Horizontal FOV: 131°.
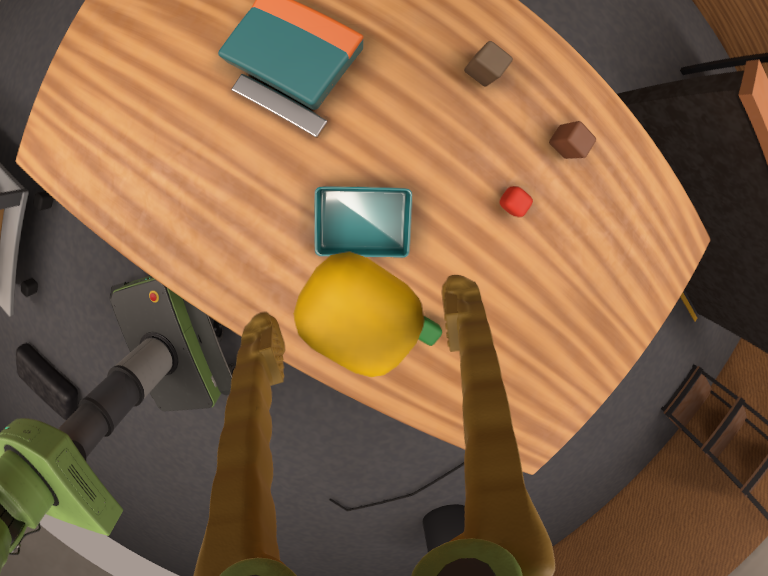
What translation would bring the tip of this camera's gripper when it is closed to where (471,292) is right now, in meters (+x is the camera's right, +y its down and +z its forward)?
(0.052, -0.013, -0.020)

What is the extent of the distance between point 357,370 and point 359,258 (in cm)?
5.2

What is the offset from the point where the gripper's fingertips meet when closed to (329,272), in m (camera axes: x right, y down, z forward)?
(-0.011, -0.021, -0.030)

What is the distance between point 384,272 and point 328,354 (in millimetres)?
46

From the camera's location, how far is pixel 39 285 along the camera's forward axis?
123.5 centimetres

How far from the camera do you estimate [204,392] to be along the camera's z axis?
3.969 ft

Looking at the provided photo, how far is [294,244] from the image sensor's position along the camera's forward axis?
560mm

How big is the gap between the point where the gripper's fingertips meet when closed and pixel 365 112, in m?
0.445

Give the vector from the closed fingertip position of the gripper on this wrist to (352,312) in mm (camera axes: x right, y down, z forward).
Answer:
(-1, -4, -32)

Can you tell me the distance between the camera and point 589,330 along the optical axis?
25.85 inches

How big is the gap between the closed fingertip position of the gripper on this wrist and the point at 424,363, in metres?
0.503

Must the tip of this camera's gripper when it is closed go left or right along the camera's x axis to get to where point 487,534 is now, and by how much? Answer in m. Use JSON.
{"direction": "right", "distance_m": 0.030}

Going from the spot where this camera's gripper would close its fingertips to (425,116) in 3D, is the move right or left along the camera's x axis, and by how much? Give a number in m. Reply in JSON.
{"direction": "right", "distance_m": 0.081}

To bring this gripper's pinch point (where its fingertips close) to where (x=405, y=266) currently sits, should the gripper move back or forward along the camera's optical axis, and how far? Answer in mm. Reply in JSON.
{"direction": "forward", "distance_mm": 412}

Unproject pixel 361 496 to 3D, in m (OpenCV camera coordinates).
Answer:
(-0.137, 1.270, 1.780)

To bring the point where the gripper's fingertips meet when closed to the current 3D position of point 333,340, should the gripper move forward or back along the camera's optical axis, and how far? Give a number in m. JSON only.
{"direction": "back", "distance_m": 0.028}

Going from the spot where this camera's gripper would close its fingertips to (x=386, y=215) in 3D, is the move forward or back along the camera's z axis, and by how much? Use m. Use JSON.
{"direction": "forward", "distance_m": 0.379}

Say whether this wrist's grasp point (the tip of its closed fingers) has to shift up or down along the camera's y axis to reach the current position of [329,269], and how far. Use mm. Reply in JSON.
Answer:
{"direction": "up", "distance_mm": 23}

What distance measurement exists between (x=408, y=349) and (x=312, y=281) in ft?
0.178

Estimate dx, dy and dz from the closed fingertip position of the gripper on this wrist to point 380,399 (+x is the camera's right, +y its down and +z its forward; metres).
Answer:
(0.005, 0.215, 0.497)
